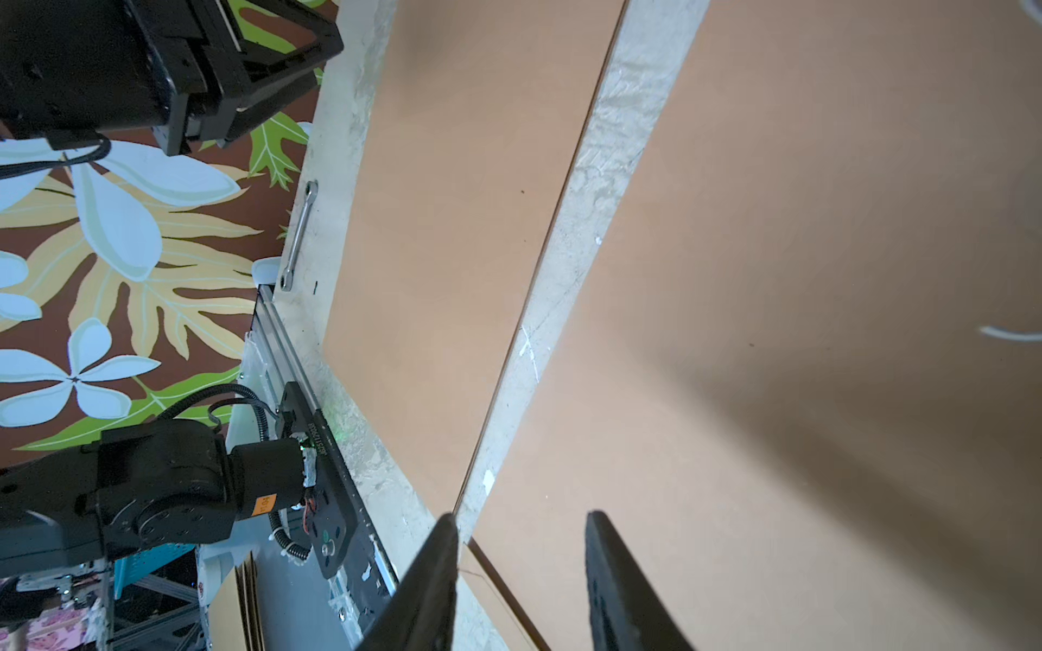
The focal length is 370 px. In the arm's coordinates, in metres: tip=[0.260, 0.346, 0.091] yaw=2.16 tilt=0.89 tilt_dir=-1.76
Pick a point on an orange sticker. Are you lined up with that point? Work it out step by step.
Orange sticker: at (261, 503)
Going straight down, the gripper lands at: (647, 471)
Error right in the image: about -0.337 m
Error up in the image: about -0.074 m
Image right, in the arm's axes = (cos(yaw), sin(yaw)) = (cos(2.16), sin(2.16)) = (-0.556, 0.831)
Image up, in the arm's axes = (-sin(yaw), cos(yaw)) = (-0.831, -0.556)
Move = error right * image right + error up * image up = -0.337 * (-0.556, 0.831) + (-0.074) * (-0.831, -0.556) = (0.249, -0.239) m
New position = tip + move = (0.260, 0.346) + (0.249, -0.239) = (0.509, 0.107) m
Distance to move = sqrt(0.249^2 + (-0.239)^2) = 0.345 m
Lined up (within 0.02 m)? 0.345 >= 0.02, so no
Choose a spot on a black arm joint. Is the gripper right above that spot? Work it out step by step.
Black arm joint: at (169, 495)
Going straight down, the gripper lands at: (647, 471)
Error right in the image: about -0.327 m
Error up in the image: about -0.051 m
Image right, in the arm's axes = (cos(yaw), sin(yaw)) = (cos(2.16), sin(2.16)) = (-0.556, 0.831)
Image up, in the arm's axes = (-sin(yaw), cos(yaw)) = (-0.831, -0.556)
Move = error right * image right + error up * image up = -0.327 * (-0.556, 0.831) + (-0.051) * (-0.831, -0.556) = (0.224, -0.243) m
New position = tip + move = (0.260, 0.346) + (0.224, -0.243) = (0.484, 0.103) m
Distance to move = sqrt(0.224^2 + (-0.243)^2) = 0.330 m
Lined up (within 0.02 m)? 0.330 >= 0.02, so no
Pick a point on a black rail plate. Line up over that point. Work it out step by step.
Black rail plate: at (321, 446)
Going straight down, the gripper lands at: (647, 471)
Error right in the image: about -0.337 m
Error up in the image: about -0.033 m (measured parallel to the ground, though from here the point appears above the landing spot)
Image right, in the arm's axes = (cos(yaw), sin(yaw)) = (cos(2.16), sin(2.16)) = (-0.556, 0.831)
Image up, in the arm's axes = (-sin(yaw), cos(yaw)) = (-0.831, -0.556)
Move = error right * image right + error up * image up = -0.337 * (-0.556, 0.831) + (-0.033) * (-0.831, -0.556) = (0.215, -0.262) m
New position = tip + move = (0.260, 0.346) + (0.215, -0.262) = (0.475, 0.084) m
Distance to move = sqrt(0.215^2 + (-0.262)^2) = 0.339 m
Lined up before moving (within 0.02 m)? 0.339 >= 0.02, so no
